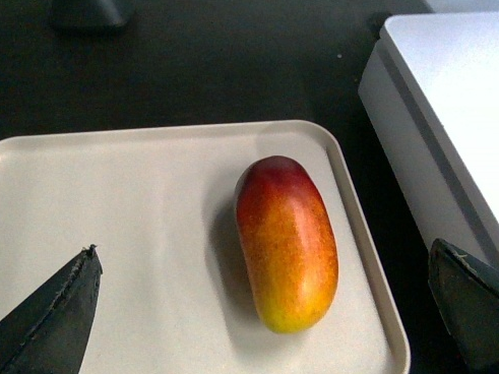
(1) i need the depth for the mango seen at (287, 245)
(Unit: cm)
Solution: 23.6 cm.
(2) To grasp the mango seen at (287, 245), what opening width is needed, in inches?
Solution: 2.2 in.
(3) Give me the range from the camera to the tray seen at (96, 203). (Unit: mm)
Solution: 322 mm.
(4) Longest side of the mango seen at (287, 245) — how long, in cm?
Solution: 11.0 cm.
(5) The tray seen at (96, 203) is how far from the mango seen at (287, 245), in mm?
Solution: 163 mm.
